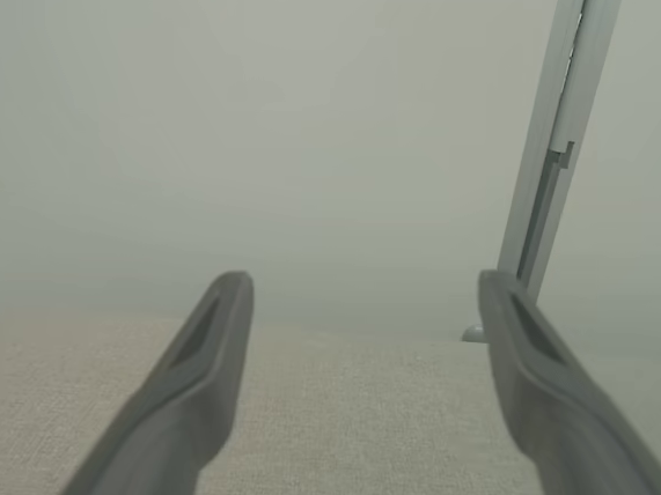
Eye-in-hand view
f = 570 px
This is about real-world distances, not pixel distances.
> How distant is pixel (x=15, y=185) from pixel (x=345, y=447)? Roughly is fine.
53 cm
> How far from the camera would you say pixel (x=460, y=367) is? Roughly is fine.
43 cm
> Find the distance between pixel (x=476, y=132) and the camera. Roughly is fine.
65 cm
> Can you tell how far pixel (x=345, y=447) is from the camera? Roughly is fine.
34 cm
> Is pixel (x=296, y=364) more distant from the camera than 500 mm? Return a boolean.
false
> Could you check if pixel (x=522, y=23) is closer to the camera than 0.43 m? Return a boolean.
false
